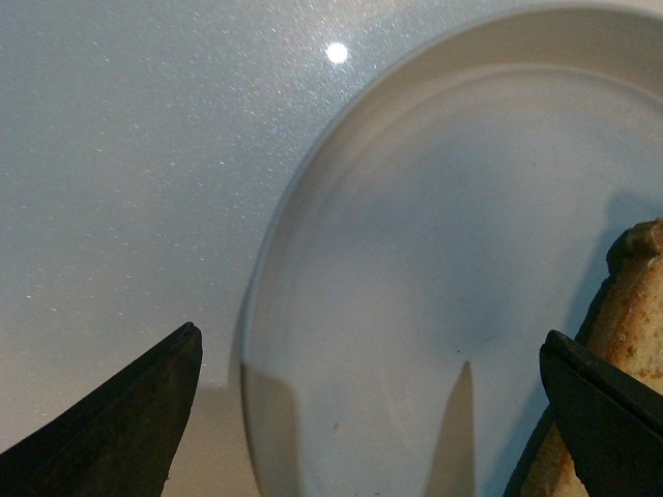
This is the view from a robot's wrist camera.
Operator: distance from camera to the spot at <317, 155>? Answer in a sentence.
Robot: The picture puts the spot at <317, 155> at a depth of 11.1 centimetres.
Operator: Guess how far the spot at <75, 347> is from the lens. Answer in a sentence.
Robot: The distance between the lens and the spot at <75, 347> is 12.1 centimetres.
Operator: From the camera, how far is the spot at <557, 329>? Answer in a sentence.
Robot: The estimated depth of the spot at <557, 329> from the camera is 13.2 centimetres.
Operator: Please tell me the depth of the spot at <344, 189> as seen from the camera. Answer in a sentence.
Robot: From the lens, the spot at <344, 189> is about 12.0 centimetres away.
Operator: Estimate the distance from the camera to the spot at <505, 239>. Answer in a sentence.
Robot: The spot at <505, 239> sits 12.9 centimetres from the camera.
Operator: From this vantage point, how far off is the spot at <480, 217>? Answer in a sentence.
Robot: The spot at <480, 217> appears at a camera distance of 12.8 centimetres.
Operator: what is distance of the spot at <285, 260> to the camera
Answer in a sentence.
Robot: The distance between the camera and the spot at <285, 260> comes out to 11.5 centimetres.
